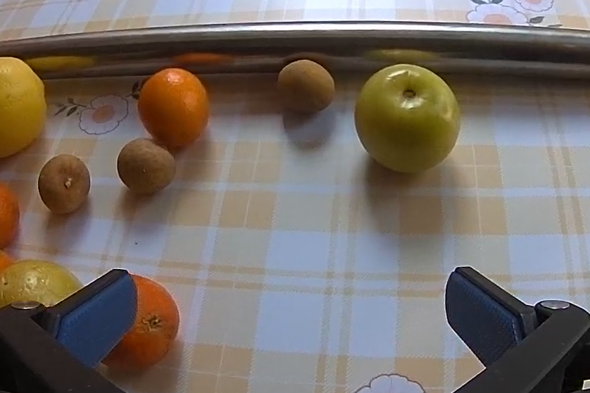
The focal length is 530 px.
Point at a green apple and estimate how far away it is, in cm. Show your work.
Location: (407, 114)
Edge pixels: (407, 64), (407, 172)
Apparent size = 172 − 64 = 108 px
True size ≈ 4.7 cm
Depth = focal length × true size ÷ apparent size = 530 × 4.7 ÷ 108 = 23.1 cm
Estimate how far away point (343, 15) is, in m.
0.315
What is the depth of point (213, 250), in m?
0.232
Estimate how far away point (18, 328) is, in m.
0.078
